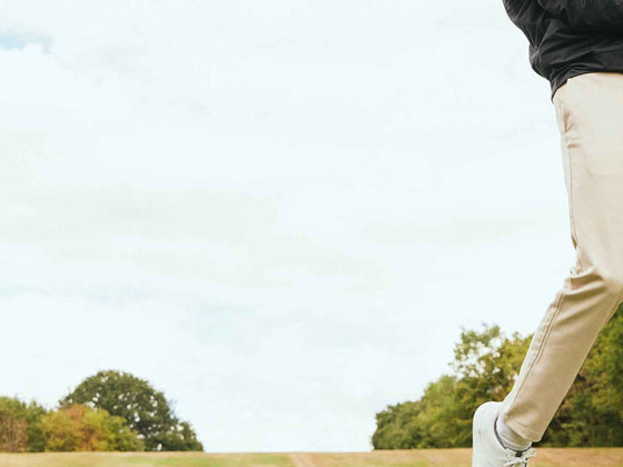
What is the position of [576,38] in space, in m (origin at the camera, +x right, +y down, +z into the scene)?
(1.10, -0.81, 4.89)

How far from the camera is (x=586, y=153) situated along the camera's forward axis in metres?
4.67

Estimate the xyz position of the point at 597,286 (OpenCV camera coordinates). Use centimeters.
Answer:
(108, 19, 456)

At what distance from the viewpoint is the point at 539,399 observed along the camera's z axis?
477 cm

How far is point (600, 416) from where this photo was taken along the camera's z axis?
5904 cm

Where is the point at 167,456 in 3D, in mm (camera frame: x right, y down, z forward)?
(-4373, 6688, 36731)

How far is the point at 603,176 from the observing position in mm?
4645

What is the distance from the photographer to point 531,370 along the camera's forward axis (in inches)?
188

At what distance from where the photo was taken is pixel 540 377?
4736 millimetres

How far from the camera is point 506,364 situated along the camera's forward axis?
2730 inches

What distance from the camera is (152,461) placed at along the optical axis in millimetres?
34694

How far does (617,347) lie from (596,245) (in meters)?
45.2

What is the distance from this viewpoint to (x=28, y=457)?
34.9 meters
